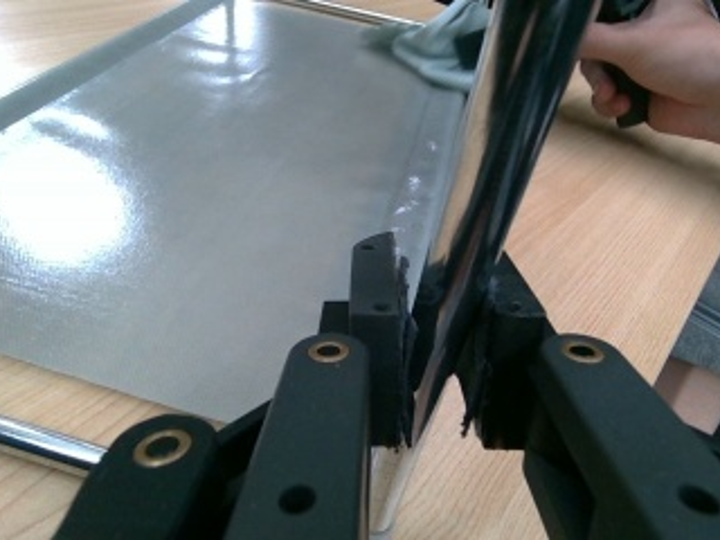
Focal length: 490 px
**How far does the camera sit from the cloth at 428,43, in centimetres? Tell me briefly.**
Roughly 40.7cm from the viewpoint.

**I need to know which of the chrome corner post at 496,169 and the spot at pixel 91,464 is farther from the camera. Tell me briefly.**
The spot at pixel 91,464 sits farther back.

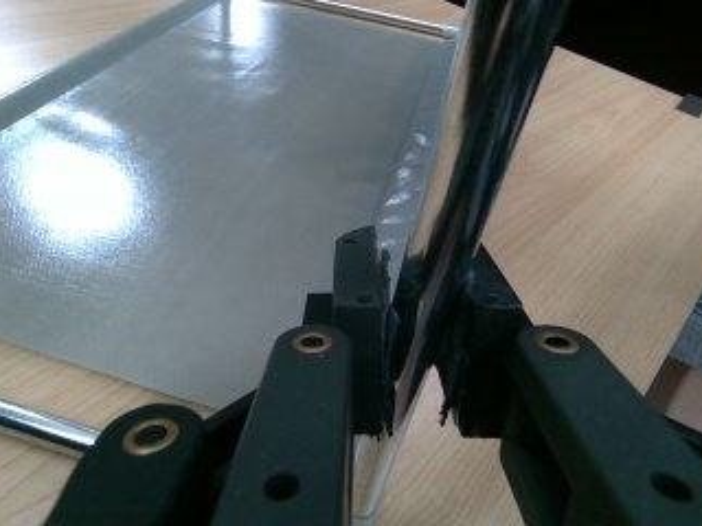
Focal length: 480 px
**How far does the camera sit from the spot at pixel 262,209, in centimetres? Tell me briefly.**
Roughly 25.7cm from the viewpoint.

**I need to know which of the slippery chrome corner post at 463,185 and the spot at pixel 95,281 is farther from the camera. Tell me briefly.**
The spot at pixel 95,281 sits farther back.

